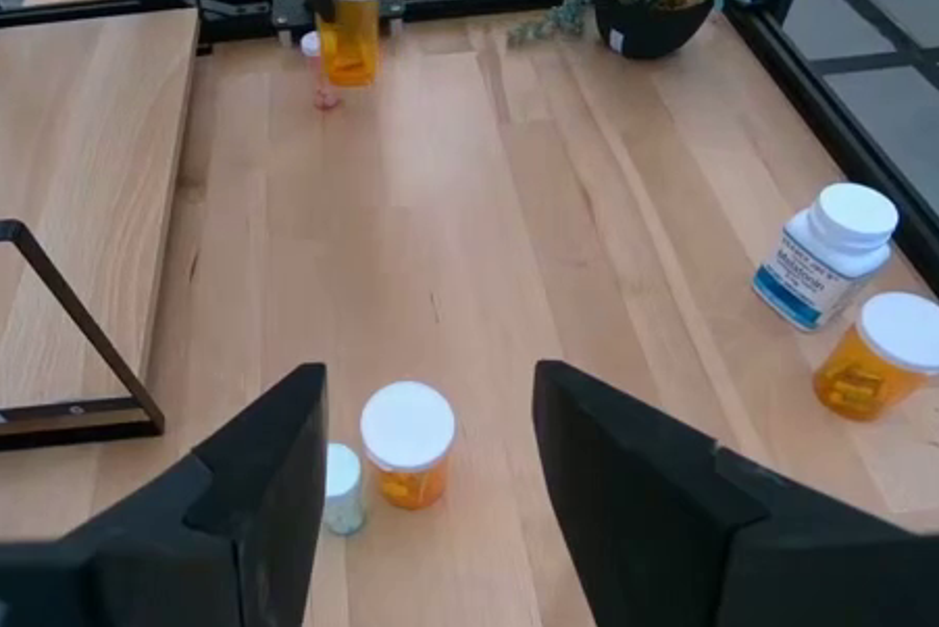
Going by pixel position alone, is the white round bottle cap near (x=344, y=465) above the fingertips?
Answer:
no
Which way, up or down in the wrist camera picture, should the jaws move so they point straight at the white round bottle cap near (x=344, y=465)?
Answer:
down
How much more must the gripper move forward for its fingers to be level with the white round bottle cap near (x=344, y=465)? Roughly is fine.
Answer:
17 cm
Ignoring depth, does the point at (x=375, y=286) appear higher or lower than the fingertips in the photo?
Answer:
higher
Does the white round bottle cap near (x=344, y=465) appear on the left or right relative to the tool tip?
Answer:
left
